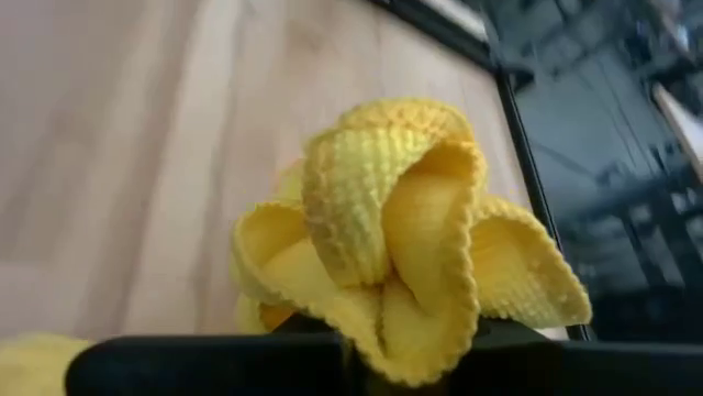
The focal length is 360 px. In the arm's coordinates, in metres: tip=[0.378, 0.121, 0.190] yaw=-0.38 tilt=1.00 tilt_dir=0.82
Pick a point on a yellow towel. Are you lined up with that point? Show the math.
Yellow towel: pixel (381, 248)
Going straight down, the gripper lands at: (388, 259)
Gap right in the picture ≈ -0.020 m
Gap up in the picture ≈ -0.010 m (as if seen from straight overhead; perspective puts the point's pixel above the landing spot)
Picture right, in the arm's axes = (cos(yaw), sin(yaw)) = (cos(-0.38), sin(-0.38)) = (0.929, -0.371)
Picture up, in the arm's axes = (-sin(yaw), cos(yaw)) = (0.371, 0.929)
Move = gap right × picture right + gap up × picture up = -0.020 × (0.929, -0.371) + (-0.010) × (0.371, 0.929) = (-0.022, -0.002) m
New position = tip + move = (0.378, 0.121) + (-0.022, -0.002) = (0.356, 0.119) m
Distance to move = √((-0.022)² + (-0.002)²) = 0.022 m
Lined up (within 0.02 m)? 0.022 ≥ 0.02, so no
